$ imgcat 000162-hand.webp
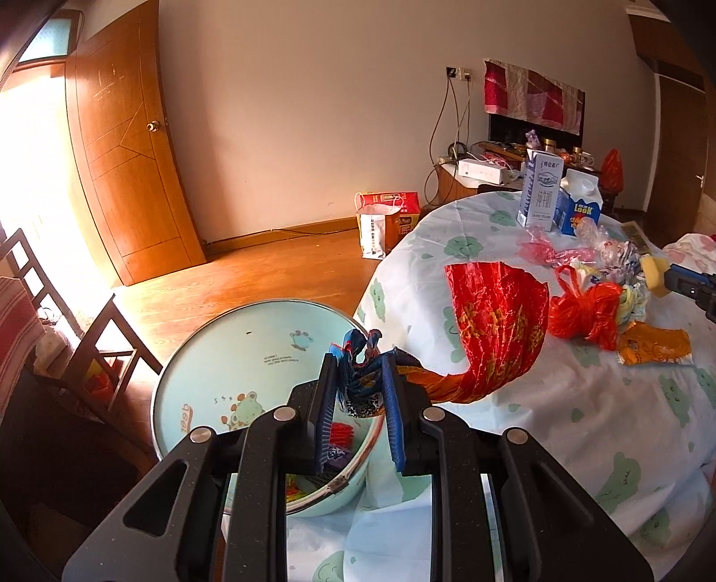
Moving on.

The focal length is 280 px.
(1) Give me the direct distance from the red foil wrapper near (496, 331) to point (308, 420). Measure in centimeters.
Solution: 9.4 cm.
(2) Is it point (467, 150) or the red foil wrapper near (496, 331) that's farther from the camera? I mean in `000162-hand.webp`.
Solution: Point (467, 150).
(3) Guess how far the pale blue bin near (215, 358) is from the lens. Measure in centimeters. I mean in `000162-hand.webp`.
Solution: 28.0 cm.
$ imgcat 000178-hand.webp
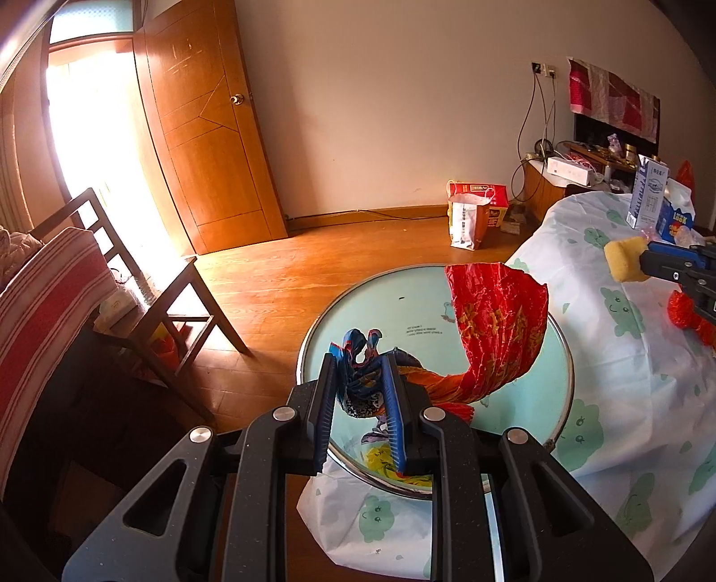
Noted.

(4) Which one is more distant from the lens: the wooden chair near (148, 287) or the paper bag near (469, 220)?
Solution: The paper bag.
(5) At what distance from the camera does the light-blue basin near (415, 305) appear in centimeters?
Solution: 30.3 cm.
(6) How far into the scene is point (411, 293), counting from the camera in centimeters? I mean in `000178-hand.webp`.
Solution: 29.5 cm.
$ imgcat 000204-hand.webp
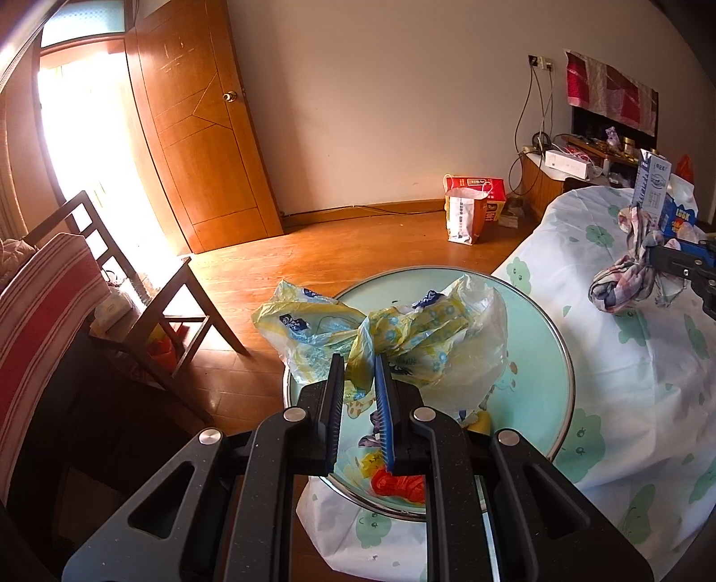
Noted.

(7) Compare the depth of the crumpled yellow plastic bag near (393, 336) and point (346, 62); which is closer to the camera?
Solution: The crumpled yellow plastic bag near (393, 336).
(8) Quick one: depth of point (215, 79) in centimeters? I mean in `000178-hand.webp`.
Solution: 104.9 cm.
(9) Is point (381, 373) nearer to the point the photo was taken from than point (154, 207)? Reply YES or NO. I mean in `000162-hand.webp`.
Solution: YES.
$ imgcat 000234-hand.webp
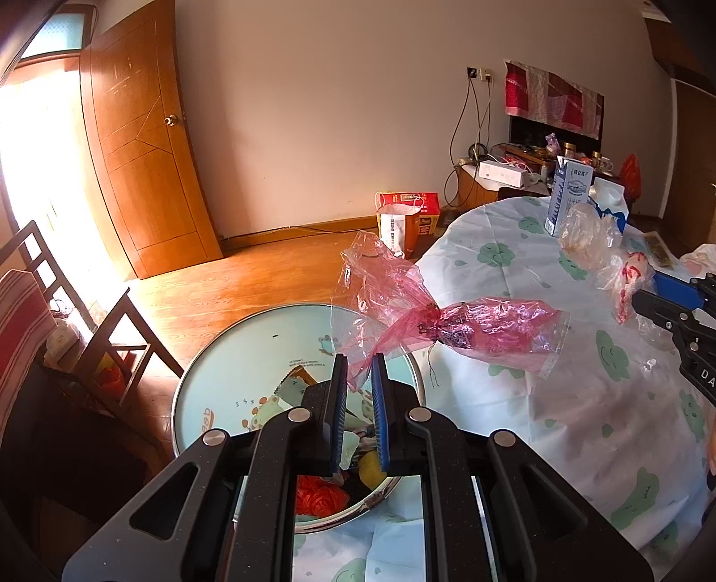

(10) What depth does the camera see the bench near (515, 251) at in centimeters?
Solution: 31.5 cm.
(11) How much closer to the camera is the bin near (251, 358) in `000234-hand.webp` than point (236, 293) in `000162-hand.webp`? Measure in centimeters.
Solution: 104.2 cm.
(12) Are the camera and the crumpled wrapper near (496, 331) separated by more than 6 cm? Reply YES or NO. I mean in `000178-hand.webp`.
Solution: YES.
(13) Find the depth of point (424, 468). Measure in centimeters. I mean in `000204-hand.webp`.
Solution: 6.3 cm.
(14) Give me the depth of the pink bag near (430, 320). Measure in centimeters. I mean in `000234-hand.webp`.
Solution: 13.0 cm.
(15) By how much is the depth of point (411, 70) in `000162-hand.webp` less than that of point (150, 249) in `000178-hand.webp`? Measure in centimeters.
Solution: 107.0 cm.
